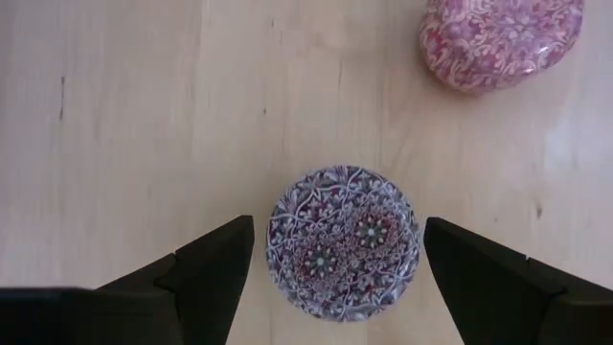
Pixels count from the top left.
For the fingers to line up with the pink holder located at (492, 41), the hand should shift 6.5 cm to the right.
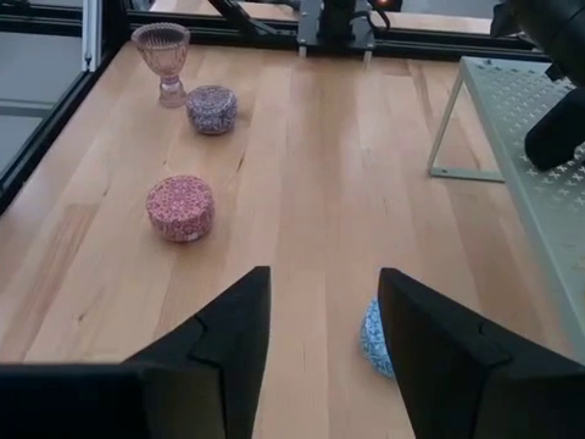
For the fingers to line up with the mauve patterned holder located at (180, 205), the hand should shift 11.4 cm to the left.
